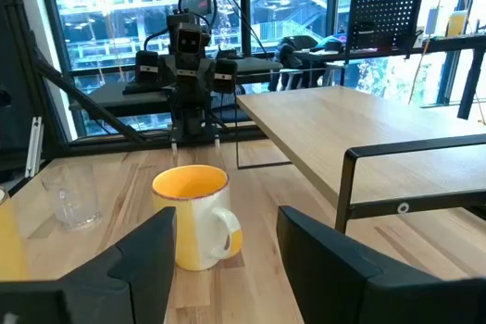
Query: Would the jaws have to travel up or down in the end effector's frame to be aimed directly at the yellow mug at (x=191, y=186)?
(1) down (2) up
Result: (1) down
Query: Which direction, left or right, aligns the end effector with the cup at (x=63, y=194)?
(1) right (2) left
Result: (2) left
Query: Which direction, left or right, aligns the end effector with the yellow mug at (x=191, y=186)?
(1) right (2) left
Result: (2) left
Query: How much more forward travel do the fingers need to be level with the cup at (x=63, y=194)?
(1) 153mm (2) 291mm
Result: (2) 291mm
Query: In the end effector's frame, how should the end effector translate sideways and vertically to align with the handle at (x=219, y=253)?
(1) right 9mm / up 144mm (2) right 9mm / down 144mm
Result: (2) right 9mm / down 144mm
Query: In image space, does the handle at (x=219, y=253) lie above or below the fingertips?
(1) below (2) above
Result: (1) below
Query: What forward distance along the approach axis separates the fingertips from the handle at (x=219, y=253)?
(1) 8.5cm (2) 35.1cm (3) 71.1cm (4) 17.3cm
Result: (4) 17.3cm
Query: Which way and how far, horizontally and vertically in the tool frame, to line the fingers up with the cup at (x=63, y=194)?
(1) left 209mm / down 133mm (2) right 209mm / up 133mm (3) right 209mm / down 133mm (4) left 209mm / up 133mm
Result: (1) left 209mm / down 133mm
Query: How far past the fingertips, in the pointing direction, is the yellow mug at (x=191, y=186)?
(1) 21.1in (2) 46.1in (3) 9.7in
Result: (3) 9.7in
